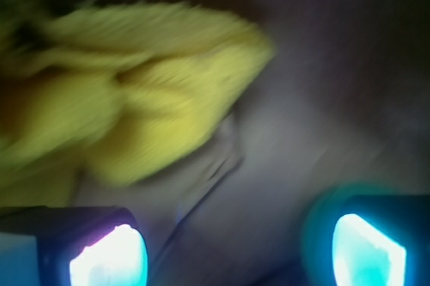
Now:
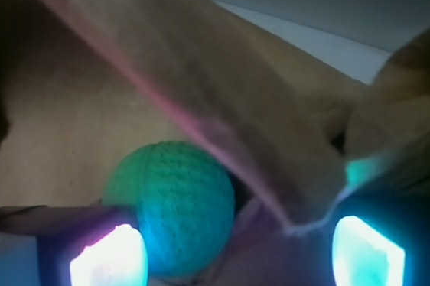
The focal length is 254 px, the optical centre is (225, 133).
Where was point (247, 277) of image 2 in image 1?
out of view
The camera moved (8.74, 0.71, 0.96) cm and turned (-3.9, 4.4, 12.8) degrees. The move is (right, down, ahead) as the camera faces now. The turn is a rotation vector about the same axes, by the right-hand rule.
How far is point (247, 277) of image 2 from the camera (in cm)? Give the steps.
Match in image 1: out of view, so can't triangulate
Estimated depth ≈ 9.2 cm
